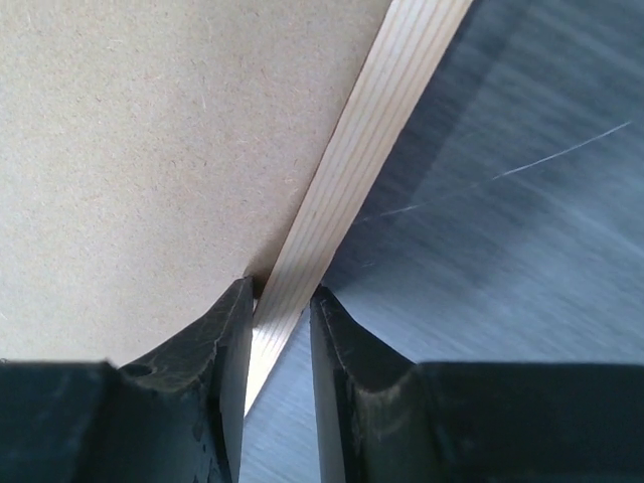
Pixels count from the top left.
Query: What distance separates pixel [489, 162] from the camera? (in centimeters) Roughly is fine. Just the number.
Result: 12
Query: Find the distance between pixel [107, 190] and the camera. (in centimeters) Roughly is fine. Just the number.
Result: 15
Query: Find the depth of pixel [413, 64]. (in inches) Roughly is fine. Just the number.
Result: 4
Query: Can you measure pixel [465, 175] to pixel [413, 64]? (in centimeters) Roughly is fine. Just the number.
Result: 3
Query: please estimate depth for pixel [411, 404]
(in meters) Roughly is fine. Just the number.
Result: 0.04
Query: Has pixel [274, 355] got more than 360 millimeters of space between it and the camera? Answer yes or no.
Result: No.
